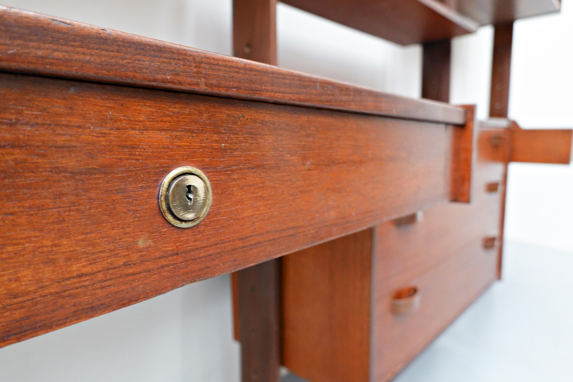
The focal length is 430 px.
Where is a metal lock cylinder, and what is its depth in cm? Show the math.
Location: (185, 196)
Endpoints: (181, 227), (189, 166)
Size in pixels = sqrt((189 - 181)^2 + (227 - 166)^2) = 62 px
Actual size ≈ 2.3 cm
Distance = focal length * actual size / size in pixels = 430 * 2.3 / 62 = 16.0 cm
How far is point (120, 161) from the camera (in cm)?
14.8
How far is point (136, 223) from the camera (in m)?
0.152
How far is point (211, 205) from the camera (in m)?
0.168
